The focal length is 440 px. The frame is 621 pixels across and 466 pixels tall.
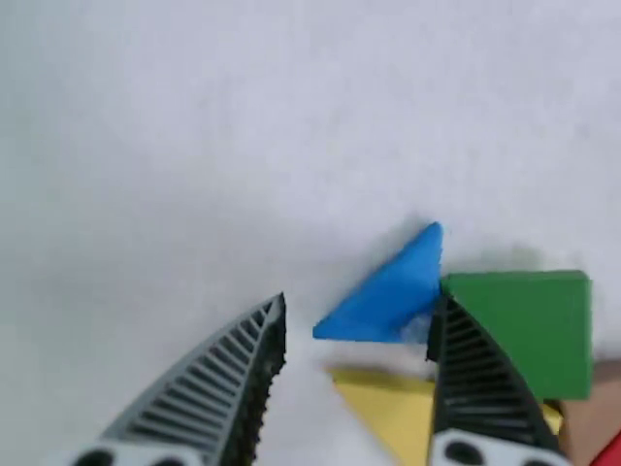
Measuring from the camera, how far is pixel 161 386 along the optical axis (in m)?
0.089

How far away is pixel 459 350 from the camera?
97 mm

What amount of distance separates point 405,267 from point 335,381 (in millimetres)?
40

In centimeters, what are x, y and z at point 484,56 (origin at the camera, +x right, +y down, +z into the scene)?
(4.3, -4.4, 10.8)

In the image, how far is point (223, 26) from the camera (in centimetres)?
10.9

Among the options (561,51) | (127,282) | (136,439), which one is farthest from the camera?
(127,282)

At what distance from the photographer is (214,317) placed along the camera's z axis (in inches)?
5.21

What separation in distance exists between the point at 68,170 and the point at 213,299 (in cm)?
5.4

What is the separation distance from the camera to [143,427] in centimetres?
8.1

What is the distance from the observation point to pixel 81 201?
12.3cm

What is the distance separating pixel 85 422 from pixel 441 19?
16.1 cm

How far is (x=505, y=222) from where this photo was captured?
0.120 m

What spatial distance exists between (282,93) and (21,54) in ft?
0.224

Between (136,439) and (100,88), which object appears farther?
(100,88)

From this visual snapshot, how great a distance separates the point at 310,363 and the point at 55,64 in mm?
109

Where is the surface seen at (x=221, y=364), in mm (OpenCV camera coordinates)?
(-19, 28, 94)

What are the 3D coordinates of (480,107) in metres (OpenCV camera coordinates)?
(0.043, -0.032, 0.112)

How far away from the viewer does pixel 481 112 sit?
0.112 meters

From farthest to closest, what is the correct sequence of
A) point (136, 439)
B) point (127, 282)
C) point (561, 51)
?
point (127, 282)
point (561, 51)
point (136, 439)

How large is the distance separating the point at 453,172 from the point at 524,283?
3.4 centimetres

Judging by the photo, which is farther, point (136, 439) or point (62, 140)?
point (62, 140)

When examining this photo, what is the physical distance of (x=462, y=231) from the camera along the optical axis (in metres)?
0.121
